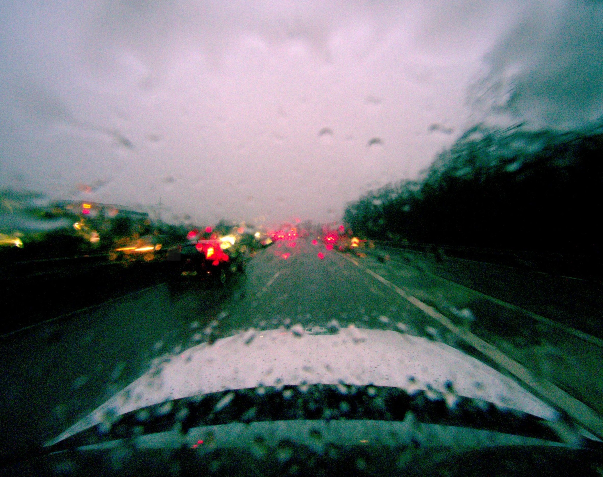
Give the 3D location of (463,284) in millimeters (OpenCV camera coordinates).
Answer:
(4625, 1295, 6853)

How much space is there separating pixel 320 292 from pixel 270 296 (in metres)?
1.38

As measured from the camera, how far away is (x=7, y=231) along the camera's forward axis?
2342 inches

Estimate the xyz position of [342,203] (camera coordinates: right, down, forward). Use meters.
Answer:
(3.58, -2.92, 20.90)

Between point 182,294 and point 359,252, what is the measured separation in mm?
16520

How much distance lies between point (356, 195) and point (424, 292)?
1540cm

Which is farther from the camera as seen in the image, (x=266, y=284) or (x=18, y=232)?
(x=18, y=232)

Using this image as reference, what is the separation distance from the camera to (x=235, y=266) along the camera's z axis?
368 inches

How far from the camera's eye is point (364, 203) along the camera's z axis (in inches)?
810

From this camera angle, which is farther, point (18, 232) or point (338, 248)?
point (18, 232)

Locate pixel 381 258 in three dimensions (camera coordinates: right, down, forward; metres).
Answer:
(6.70, 1.61, 20.37)

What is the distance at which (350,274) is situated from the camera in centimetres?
2078

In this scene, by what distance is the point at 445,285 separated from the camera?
6751 millimetres

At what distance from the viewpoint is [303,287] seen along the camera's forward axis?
722cm

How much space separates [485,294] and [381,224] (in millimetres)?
15073

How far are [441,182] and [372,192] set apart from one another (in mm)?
18958

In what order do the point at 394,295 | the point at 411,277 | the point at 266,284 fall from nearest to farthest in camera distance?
1. the point at 394,295
2. the point at 266,284
3. the point at 411,277

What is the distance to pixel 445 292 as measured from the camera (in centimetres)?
623

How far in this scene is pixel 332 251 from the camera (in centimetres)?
2129

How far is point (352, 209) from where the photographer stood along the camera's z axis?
68.3 ft

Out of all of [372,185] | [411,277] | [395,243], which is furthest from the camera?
[395,243]

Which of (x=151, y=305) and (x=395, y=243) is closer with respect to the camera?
(x=151, y=305)

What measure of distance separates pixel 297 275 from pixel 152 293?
460 cm
